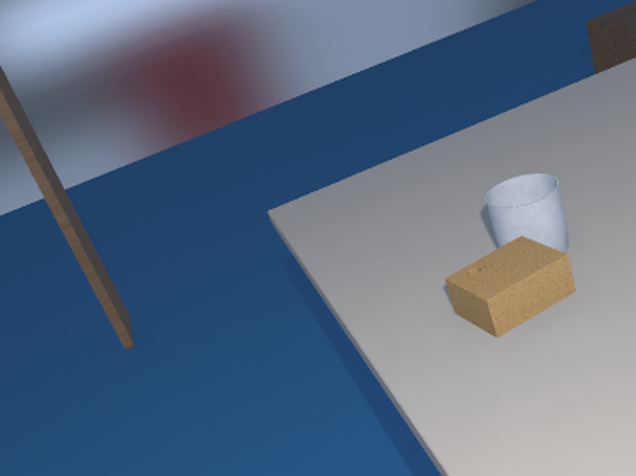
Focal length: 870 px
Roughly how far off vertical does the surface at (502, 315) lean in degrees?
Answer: 0
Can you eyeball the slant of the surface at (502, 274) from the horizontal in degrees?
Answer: 0
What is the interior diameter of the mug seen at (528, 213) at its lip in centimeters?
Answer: 9
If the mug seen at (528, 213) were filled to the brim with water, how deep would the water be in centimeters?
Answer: 9
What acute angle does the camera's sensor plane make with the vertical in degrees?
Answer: 23
